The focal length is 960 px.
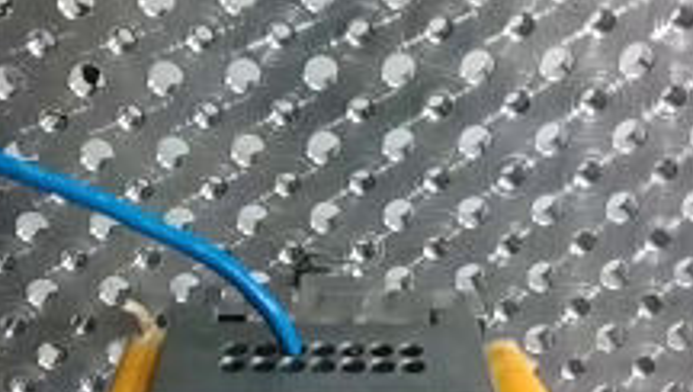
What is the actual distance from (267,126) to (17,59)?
6.6cm

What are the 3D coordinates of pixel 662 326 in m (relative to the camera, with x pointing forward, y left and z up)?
(0.278, -0.090, -0.037)

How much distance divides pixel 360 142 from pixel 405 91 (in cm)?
1.8

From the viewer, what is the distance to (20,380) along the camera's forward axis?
0.918ft

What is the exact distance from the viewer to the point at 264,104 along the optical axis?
25.1 centimetres

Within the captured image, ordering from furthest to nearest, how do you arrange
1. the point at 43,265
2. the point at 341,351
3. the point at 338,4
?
the point at 43,265, the point at 338,4, the point at 341,351

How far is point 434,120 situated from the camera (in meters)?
0.254

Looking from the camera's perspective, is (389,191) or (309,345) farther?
(389,191)

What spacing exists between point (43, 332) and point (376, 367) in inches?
6.63

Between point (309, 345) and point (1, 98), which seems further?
point (1, 98)

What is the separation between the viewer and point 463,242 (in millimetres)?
266

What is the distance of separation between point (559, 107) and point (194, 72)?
95 millimetres

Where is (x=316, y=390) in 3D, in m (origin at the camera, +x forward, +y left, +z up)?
(0.129, 0.004, -0.026)

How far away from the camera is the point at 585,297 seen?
0.900ft

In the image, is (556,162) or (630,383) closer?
(556,162)

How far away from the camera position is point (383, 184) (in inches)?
10.22

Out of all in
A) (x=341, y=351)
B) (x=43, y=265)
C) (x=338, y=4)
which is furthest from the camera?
(x=43, y=265)

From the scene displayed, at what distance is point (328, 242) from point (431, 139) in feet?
0.131

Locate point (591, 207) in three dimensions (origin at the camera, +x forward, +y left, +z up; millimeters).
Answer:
(264, -66, -3)

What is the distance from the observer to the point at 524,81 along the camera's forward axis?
251 millimetres

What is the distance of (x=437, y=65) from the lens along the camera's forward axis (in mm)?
249

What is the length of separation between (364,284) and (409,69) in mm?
62

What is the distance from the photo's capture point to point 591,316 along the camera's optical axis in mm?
276
